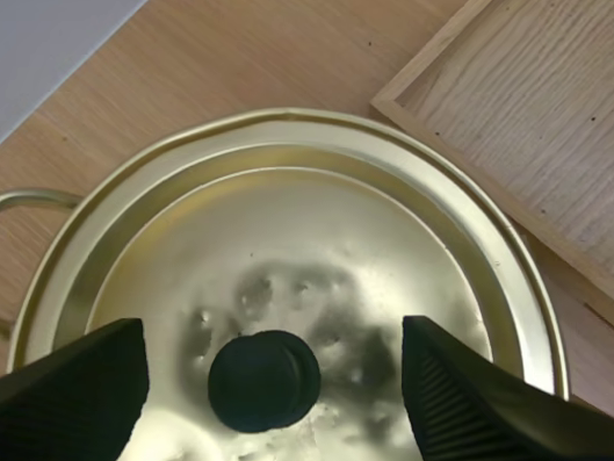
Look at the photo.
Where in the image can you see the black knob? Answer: [264, 381]
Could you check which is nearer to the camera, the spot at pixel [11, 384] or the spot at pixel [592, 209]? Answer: the spot at pixel [11, 384]
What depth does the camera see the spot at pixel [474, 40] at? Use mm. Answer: 217 mm
